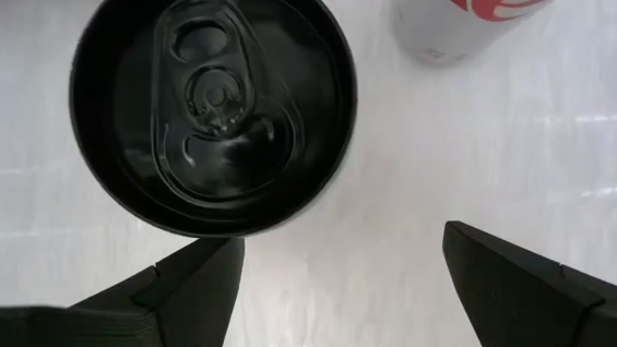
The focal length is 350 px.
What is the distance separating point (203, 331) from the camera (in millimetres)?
77

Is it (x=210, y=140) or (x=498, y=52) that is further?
(x=498, y=52)

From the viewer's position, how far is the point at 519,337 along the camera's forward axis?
74mm

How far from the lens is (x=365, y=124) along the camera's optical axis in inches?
9.07

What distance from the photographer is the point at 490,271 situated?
0.271 feet

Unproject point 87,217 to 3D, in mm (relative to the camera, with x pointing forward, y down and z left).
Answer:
(226, 28, 141)

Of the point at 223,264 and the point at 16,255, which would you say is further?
the point at 16,255

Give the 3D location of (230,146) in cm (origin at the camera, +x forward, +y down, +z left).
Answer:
(11.5, -0.9, 2.5)

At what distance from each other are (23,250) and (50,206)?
33mm

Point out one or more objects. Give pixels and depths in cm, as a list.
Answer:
- black-topped can (213, 100): 11.2 cm

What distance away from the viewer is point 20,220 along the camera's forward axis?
22.5 centimetres

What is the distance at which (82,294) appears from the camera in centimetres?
22.5

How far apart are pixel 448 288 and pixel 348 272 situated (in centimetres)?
6.6

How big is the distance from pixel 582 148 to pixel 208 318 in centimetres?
25.6

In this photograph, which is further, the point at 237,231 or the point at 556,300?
the point at 237,231

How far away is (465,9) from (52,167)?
0.254 metres

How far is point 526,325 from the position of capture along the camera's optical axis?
0.071 metres

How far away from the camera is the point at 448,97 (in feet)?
0.755
